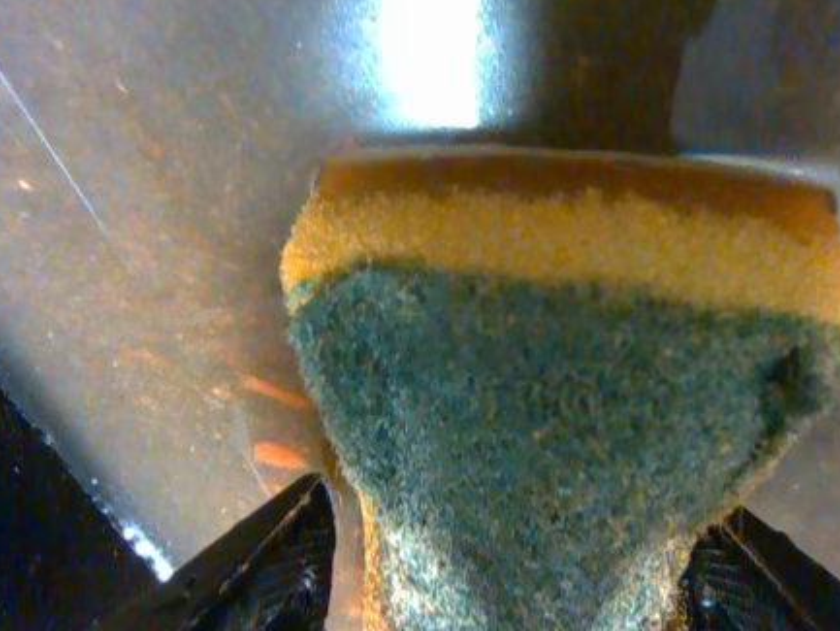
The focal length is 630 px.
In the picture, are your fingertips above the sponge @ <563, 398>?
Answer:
no
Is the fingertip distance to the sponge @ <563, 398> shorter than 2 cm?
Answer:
no
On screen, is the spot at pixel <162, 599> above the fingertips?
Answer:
no
